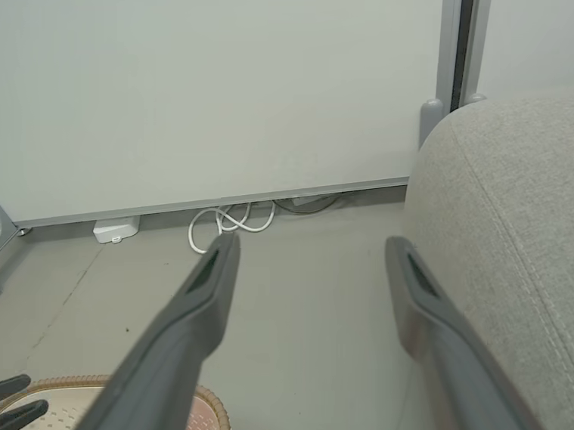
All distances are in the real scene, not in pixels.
dist the spot at column 500, row 229 to the spot at column 495, row 80: 508 mm.
the spot at column 58, row 409 vs the spot at column 500, row 229 closest: The spot at column 500, row 229.
closer to viewer the spot at column 357, row 117 vs the spot at column 215, row 211: The spot at column 357, row 117.
the spot at column 143, row 388 depth estimate: 64 mm.
the spot at column 299, row 238 camera range: 783 mm.
measured depth of the spot at column 495, row 80: 629 mm.
spatial distance the spot at column 357, row 117 to the spot at column 143, row 388: 673 mm.
distance the spot at column 58, row 409 to the spot at column 215, row 211: 535 mm.
